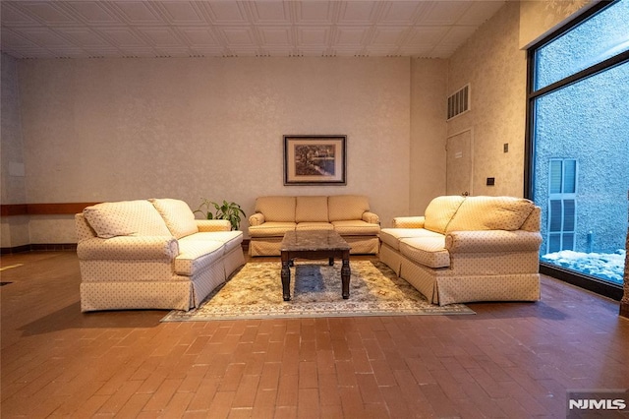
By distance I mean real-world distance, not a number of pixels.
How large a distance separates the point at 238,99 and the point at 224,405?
17.2ft

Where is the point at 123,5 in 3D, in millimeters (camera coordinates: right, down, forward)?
(-2655, -2833, 3943)

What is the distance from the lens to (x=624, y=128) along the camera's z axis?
110 inches

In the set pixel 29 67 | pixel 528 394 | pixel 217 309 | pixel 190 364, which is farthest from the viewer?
pixel 29 67

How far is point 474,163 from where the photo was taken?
185 inches

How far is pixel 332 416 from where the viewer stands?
1335mm

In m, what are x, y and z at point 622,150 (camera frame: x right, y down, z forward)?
(3.04, -0.58, 2.80)

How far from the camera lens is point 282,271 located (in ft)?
9.13

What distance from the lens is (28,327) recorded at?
2340 millimetres

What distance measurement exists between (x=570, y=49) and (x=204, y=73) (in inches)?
219

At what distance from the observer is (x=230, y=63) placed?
5.46 meters

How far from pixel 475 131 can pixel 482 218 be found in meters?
2.39

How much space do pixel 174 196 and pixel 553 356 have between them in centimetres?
585

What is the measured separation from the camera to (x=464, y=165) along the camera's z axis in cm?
499

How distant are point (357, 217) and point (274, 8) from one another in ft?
11.7

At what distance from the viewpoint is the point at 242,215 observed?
5.68m

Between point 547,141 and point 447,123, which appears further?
point 447,123

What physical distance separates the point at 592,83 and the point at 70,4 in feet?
21.6

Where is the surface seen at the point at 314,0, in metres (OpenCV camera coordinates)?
(-0.01, -2.87, 3.90)

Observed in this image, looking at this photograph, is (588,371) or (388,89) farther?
(388,89)

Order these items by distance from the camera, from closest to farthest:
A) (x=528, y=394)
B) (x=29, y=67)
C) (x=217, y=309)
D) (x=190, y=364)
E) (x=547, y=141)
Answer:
(x=528, y=394) < (x=190, y=364) < (x=217, y=309) < (x=547, y=141) < (x=29, y=67)

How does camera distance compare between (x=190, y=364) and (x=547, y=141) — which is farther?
(x=547, y=141)

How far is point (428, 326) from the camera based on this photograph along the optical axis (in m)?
2.22
